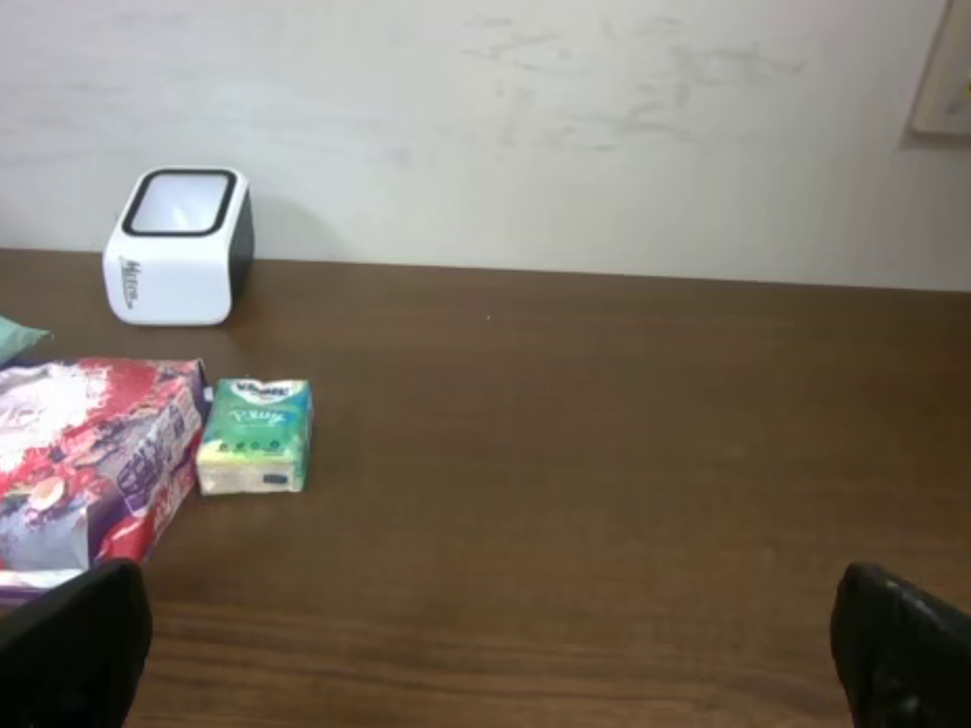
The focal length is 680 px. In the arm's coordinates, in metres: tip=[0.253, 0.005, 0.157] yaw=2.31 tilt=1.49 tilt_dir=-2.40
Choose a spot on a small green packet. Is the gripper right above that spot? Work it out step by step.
Small green packet: pixel (260, 425)
Spot straight below the gripper: below the picture
Offset right in the picture ≈ -0.116 m
Offset up in the picture ≈ 0.228 m
Picture right, in the arm's axes = (cos(yaw), sin(yaw)) = (cos(2.31), sin(2.31)) = (-0.674, 0.739)
Picture up, in the arm's axes = (-sin(yaw), cos(yaw)) = (-0.739, -0.674)
Move = offset right × picture right + offset up × picture up = -0.116 × (-0.674, 0.739) + 0.228 × (-0.739, -0.674) = (-0.090, -0.239) m
Goal = tip + move = (0.253, 0.005) + (-0.090, -0.239) = (0.163, -0.234) m
Length of the move = √((-0.090)² + (-0.239)²) = 0.255 m
Lined up (within 0.02 m)? 0.255 ≥ 0.02, so no
